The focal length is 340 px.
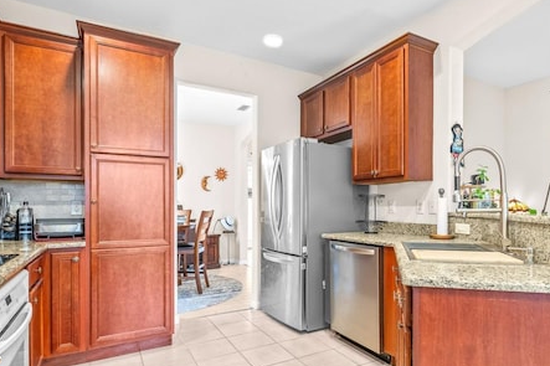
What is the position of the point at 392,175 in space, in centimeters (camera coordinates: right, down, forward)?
(98, -6, 271)

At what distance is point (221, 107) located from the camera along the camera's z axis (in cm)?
578

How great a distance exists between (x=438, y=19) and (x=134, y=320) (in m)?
3.45

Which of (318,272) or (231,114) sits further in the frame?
(231,114)

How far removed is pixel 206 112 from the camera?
20.1 feet

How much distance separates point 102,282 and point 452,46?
128 inches

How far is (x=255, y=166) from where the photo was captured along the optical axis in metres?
3.87

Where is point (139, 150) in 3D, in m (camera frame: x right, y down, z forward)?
(-1.03, -0.24, 2.74)

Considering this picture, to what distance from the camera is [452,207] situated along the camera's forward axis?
2583mm

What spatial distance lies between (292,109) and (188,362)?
2873 millimetres

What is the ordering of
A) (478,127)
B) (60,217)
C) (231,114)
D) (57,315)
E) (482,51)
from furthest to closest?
1. (231,114)
2. (478,127)
3. (482,51)
4. (60,217)
5. (57,315)

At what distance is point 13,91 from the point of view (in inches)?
106

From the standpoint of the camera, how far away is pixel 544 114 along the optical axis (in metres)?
4.29

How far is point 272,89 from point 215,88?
69 centimetres

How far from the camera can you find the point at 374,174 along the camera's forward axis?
114 inches

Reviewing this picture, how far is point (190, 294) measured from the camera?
4.35 meters

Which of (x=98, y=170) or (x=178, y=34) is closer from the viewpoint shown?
(x=98, y=170)

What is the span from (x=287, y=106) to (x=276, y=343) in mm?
2616

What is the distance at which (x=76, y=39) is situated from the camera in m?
2.83

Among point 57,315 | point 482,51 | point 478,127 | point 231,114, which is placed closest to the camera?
point 57,315

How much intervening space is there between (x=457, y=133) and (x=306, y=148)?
49.3 inches

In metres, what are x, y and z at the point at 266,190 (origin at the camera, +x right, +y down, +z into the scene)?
(-0.08, 0.09, 3.54)

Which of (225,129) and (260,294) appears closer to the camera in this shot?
(260,294)
